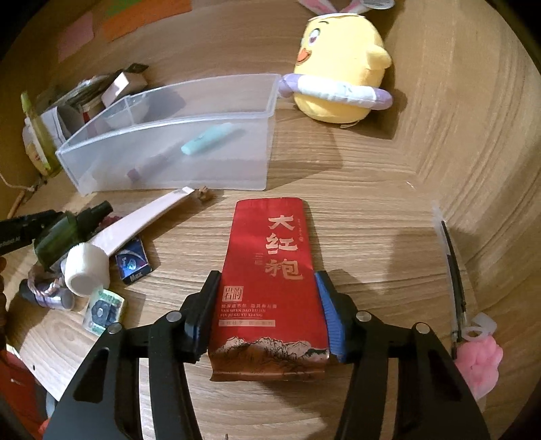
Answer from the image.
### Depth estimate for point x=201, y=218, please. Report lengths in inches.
6.5 inches

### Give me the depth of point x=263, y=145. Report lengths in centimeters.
14.5 centimeters

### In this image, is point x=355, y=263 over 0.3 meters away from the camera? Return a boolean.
false

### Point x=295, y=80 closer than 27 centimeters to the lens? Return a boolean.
true

